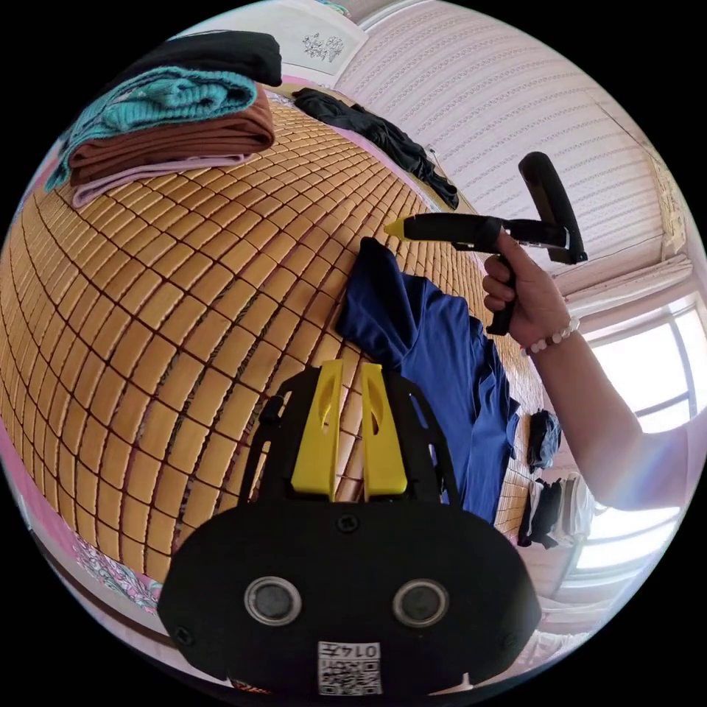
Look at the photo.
pixel 233,194 observed depth: 19.6 centimetres
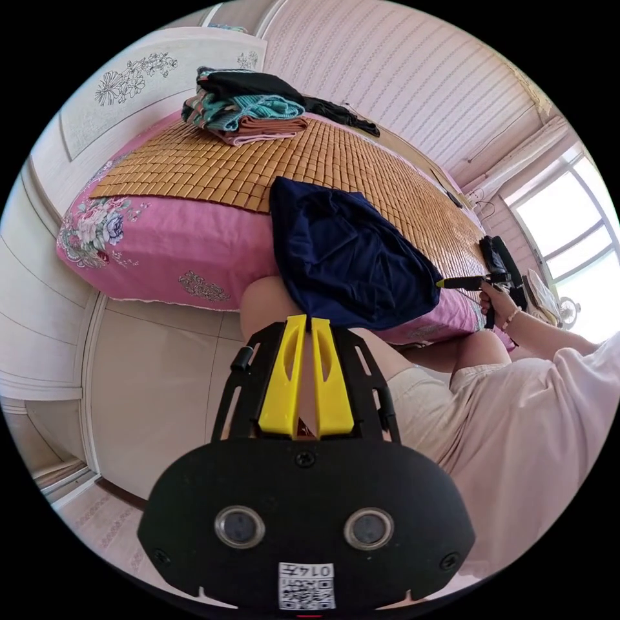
pixel 165,412 observed depth: 59.6 centimetres
